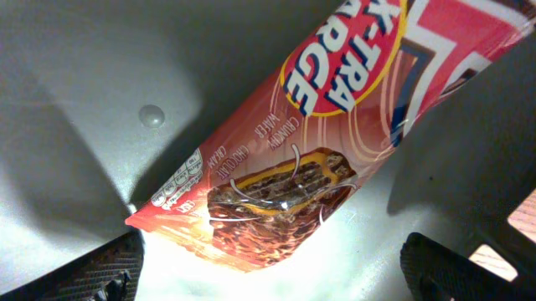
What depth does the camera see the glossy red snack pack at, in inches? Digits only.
2.8
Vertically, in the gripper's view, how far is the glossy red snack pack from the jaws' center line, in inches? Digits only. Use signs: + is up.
1.7
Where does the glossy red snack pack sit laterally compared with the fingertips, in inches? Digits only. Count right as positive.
0.3
